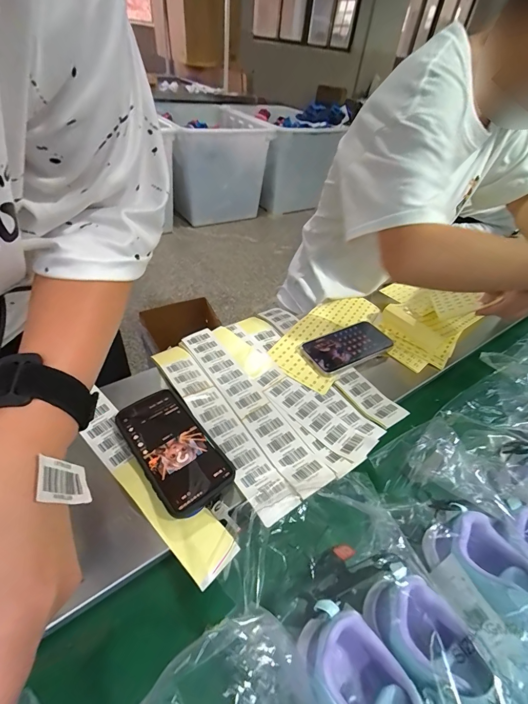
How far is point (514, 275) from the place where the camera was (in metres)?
0.402

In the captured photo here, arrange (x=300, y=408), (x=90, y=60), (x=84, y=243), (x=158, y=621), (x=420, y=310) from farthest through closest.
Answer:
(x=420, y=310) > (x=300, y=408) > (x=158, y=621) > (x=84, y=243) > (x=90, y=60)

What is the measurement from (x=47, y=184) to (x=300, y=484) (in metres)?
0.360

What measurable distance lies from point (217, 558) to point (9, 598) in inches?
8.16

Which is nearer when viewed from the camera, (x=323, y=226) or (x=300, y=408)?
(x=300, y=408)

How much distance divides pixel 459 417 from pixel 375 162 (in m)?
0.400

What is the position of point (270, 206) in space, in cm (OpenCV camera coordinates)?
(4.8, -110.0, 247.3)

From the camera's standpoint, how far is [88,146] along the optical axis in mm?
206

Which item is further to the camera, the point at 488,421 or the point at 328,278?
the point at 328,278

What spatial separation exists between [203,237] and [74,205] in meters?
2.123

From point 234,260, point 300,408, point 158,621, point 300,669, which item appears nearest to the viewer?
point 300,669

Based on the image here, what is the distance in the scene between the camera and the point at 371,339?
56.9cm

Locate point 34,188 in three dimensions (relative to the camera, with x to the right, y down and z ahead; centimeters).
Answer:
(-15.6, -11.1, 22.2)

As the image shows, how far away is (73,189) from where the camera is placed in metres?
0.229

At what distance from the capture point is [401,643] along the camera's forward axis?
278mm

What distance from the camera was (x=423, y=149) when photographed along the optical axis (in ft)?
1.432

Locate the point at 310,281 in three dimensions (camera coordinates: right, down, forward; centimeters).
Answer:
(9.9, -14.9, 69.0)

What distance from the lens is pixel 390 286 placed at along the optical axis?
70.6cm

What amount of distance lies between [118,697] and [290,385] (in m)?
0.356

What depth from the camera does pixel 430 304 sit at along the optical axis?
2.019 feet

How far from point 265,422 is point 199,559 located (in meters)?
0.172

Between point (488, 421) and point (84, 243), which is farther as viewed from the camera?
point (488, 421)

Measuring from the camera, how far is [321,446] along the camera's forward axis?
1.379 ft
